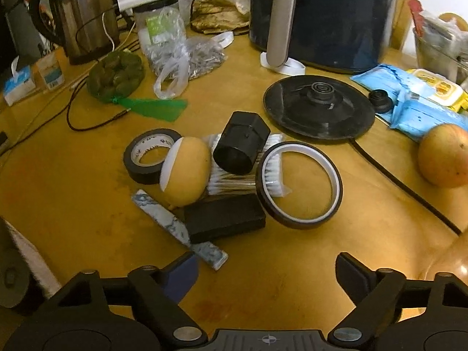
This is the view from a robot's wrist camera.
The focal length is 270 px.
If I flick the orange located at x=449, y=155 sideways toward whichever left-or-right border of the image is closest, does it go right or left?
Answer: Right
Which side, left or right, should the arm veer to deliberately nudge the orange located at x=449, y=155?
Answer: Right
